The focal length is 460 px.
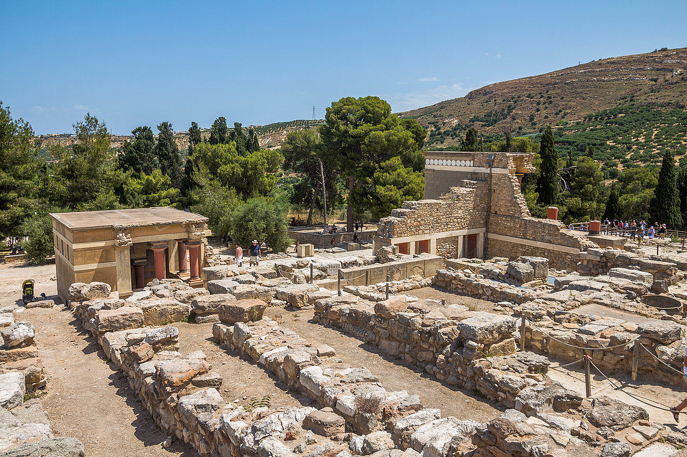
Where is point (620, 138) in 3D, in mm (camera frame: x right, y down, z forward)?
(39540, -12927, 66375)

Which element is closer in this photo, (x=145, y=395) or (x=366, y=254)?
(x=145, y=395)

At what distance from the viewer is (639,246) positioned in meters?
17.8

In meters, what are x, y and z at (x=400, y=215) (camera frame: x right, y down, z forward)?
(2.28, -0.53, 18.75)

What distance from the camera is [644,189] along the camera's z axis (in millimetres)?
39438

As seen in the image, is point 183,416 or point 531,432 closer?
point 531,432

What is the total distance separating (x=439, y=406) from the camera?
24.0 ft

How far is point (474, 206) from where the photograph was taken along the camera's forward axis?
2003 centimetres

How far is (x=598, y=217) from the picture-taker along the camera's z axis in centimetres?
3616

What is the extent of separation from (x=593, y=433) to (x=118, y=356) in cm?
804

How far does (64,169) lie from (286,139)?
18.7 m

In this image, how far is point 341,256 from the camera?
25.5m

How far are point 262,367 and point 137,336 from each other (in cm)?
261

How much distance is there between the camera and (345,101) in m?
33.7

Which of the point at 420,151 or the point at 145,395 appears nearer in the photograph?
the point at 145,395

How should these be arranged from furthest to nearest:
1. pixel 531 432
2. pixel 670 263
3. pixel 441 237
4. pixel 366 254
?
pixel 366 254
pixel 441 237
pixel 670 263
pixel 531 432

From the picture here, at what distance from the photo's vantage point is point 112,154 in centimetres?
3144

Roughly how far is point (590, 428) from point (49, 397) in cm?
829

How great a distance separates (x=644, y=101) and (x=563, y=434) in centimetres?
8619

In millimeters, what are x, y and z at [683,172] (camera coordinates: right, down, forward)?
(25507, -4216, 34875)

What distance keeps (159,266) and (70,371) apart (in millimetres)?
7367

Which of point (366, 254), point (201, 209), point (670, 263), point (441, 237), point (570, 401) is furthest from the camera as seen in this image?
point (201, 209)

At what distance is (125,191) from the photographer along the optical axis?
3466cm
